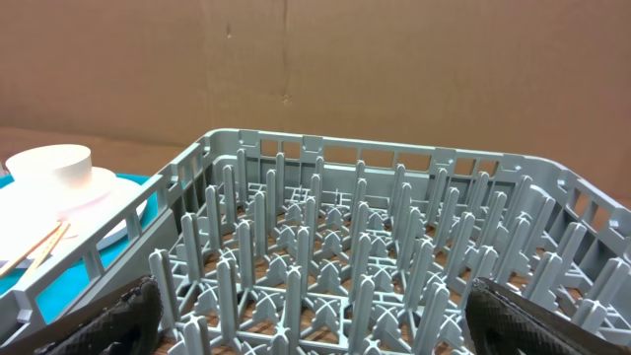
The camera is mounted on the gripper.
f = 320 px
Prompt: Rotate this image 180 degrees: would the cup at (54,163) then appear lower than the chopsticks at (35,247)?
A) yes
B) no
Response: A) yes

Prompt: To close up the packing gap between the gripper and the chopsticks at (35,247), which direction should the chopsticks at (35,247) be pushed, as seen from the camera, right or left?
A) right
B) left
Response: A) right

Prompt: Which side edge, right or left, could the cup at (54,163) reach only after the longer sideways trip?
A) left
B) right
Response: B) right

